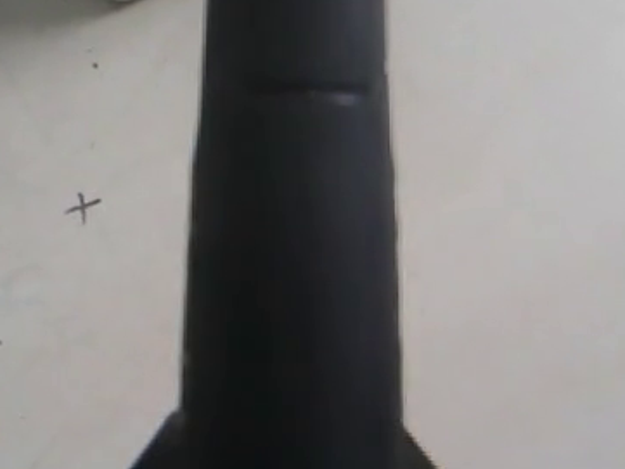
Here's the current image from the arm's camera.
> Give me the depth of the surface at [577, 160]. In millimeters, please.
262 mm.
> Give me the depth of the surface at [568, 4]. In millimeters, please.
274 mm.
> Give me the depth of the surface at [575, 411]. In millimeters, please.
245 mm.
